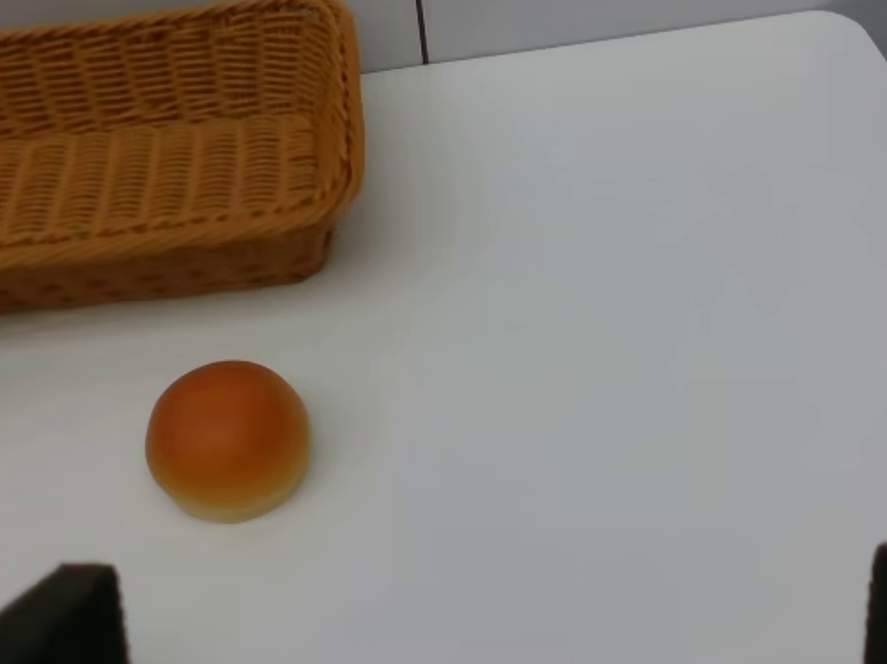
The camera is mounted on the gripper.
Which side of the peach-like fruit seen at column 227, row 440 are the jaws on in the picture, left or right?
Right.
The orange-tan basket seen at column 107, row 250 left of the jaws? Yes or no?
Yes.
To reach the orange-tan basket seen at column 107, row 250, which vertical direction in the picture must the peach-like fruit seen at column 227, row 440 travel?
Up.
